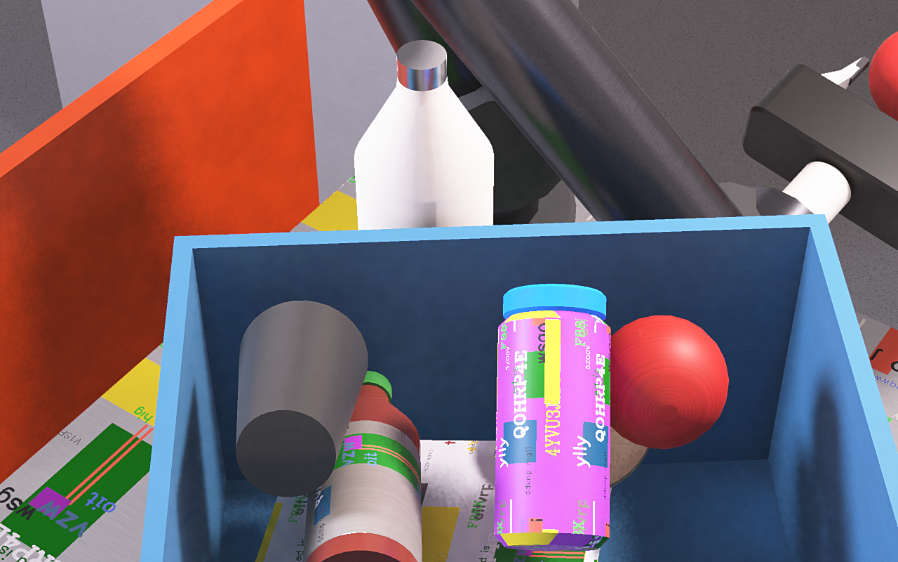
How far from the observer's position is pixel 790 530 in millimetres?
1150

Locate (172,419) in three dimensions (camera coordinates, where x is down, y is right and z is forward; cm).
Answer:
(7.6, -15.2, 95.3)

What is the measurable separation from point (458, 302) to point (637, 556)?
214 mm

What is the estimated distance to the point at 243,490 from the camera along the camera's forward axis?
1.20m

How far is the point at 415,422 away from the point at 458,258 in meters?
0.15

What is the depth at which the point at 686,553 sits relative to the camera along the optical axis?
3.787ft

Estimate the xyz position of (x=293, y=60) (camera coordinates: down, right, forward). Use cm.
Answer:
(-19.5, -13.7, 153.6)

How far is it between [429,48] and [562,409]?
0.24 m

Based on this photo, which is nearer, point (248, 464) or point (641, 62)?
point (248, 464)

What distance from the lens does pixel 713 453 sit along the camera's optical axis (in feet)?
3.96

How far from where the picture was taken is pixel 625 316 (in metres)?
1.11

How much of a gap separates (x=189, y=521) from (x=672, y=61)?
2211 mm

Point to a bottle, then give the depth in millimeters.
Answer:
[370, 487], 971 millimeters

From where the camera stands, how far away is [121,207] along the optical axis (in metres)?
1.41

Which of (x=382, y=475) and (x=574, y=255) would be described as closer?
(x=382, y=475)

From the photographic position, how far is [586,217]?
140.4cm

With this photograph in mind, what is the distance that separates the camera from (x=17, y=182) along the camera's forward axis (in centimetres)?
129.3

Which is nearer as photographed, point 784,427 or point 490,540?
point 490,540
